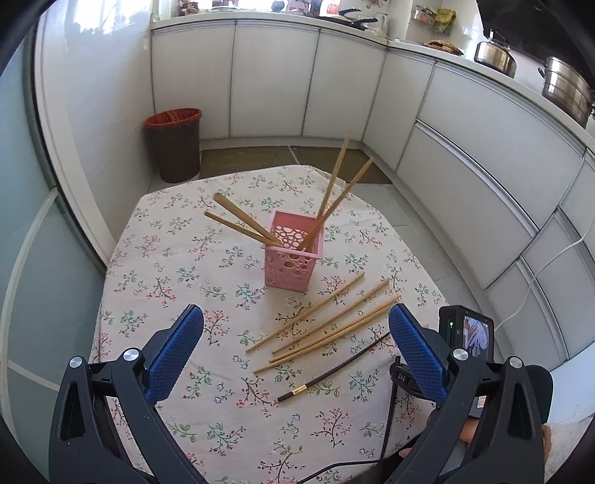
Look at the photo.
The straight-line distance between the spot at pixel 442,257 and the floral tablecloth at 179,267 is 96.0 centimeters.
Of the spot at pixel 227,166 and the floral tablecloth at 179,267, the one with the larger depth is the spot at pixel 227,166.
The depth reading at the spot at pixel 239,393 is 24.4 centimeters.
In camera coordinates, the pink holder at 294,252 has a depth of 28.8 centimeters.
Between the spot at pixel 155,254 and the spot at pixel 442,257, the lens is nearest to the spot at pixel 155,254.
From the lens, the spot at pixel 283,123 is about 113.7 centimeters away.
